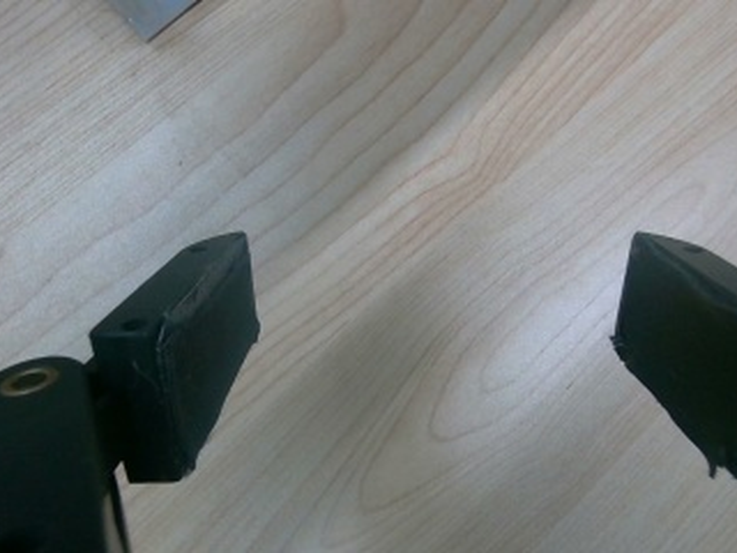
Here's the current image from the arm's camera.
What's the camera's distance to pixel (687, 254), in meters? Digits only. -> 0.08
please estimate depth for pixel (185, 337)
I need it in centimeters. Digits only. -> 7
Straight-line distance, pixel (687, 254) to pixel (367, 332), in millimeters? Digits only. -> 94
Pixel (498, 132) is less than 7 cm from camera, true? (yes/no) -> no
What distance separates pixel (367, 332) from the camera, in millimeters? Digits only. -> 157
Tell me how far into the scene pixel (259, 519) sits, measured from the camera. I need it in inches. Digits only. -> 6
